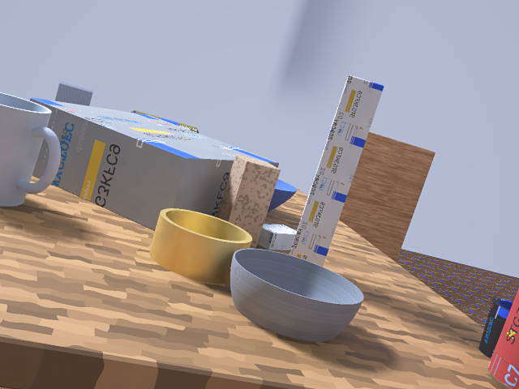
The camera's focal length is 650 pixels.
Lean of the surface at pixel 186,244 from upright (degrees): 1
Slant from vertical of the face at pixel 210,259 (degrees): 1
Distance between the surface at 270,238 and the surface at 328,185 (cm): 11.4
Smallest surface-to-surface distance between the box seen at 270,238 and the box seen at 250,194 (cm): 0.9
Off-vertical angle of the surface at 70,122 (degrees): 0
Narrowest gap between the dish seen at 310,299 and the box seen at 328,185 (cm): 7.6
